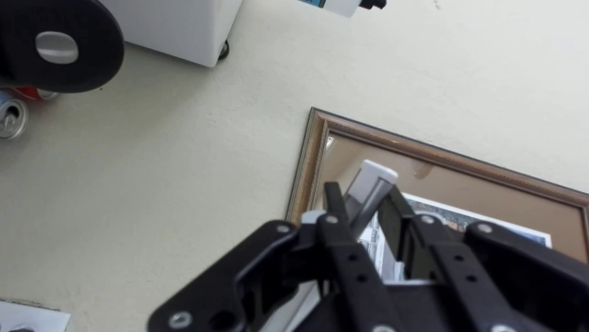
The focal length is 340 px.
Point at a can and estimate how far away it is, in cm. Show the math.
Pixel: (13, 106)
Opposite edges: (14, 96), (14, 138)
Apparent span = 138 - 96 = 42 px
Physical span ≈ 5.4 cm
Depth = focal length × physical span / apparent span = 340 × 5.4 / 42 = 43.7 cm
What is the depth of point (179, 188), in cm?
48.0
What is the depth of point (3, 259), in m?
0.399
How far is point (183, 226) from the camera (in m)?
0.463
